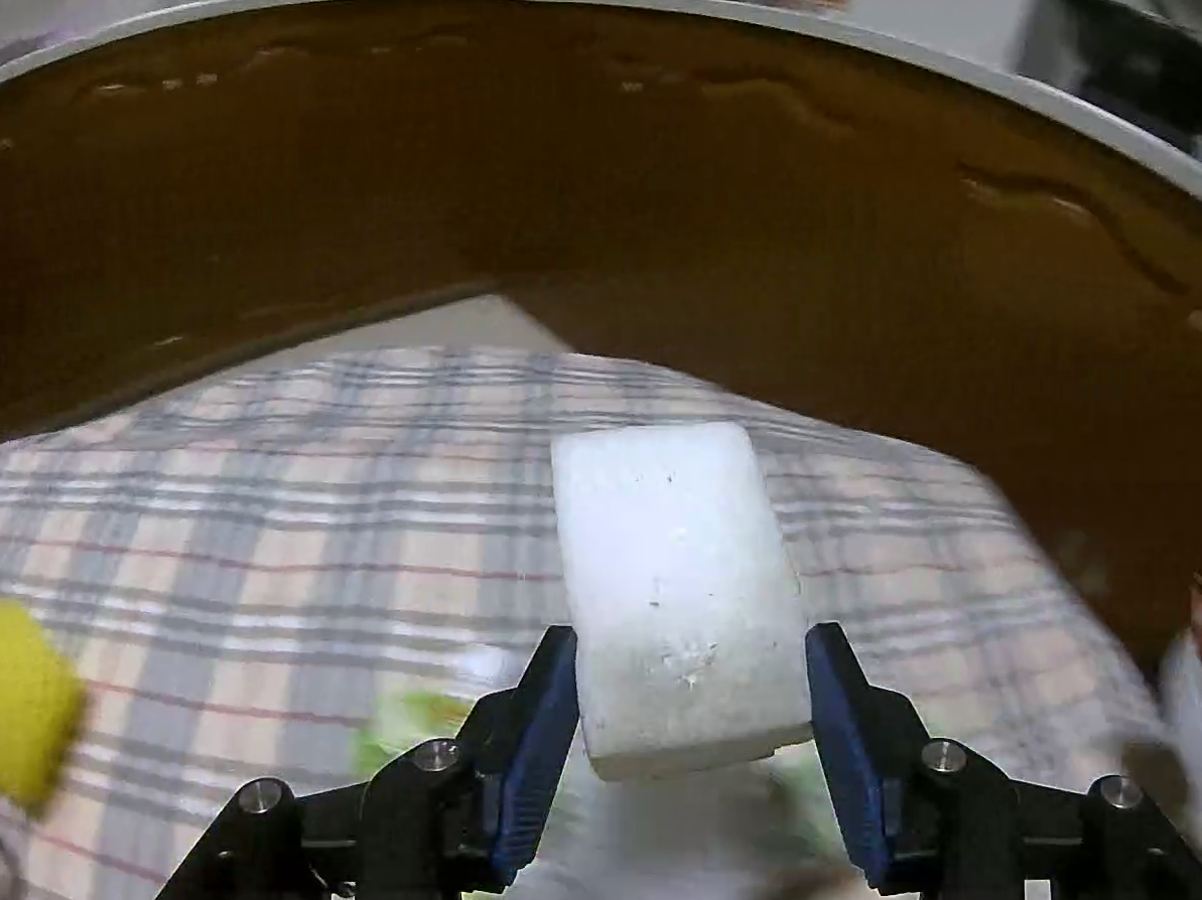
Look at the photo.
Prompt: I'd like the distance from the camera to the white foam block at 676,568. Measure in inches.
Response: Depth: 5.0 in.

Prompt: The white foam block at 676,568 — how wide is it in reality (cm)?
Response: It measures about 4.6 cm.

